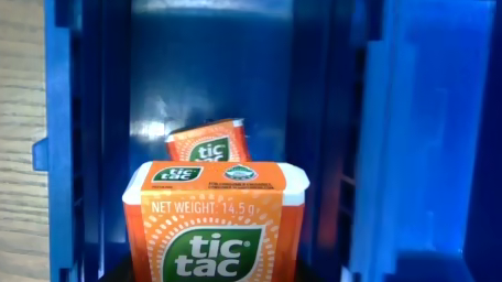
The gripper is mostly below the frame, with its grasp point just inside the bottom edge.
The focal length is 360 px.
(1) Is the blue tray located at column 77, row 108 positioned to the left or right of the gripper in this frame?
1) left
2) right
Solution: 1
(2) How far ahead of your fingertips is the blue tray located at column 77, row 108, counting only the way the gripper faces?
1) 2 centimeters
2) 4 centimeters
Solution: 1
(3) Specify the displacement of the fingertips to the orange candy box located at column 217, row 251, resolved along the gripper's left-right, up-down and forward-back axes.
1) 0 centimeters right, 2 centimeters down and 1 centimeter back
2) 0 centimeters right, 2 centimeters up and 1 centimeter back
Solution: 2
(4) In the eye-in-hand camera, how far vertically is the blue tray located at column 77, row 108 from the gripper's approach line?
1) 4 centimeters down
2) 4 centimeters up
Solution: 2
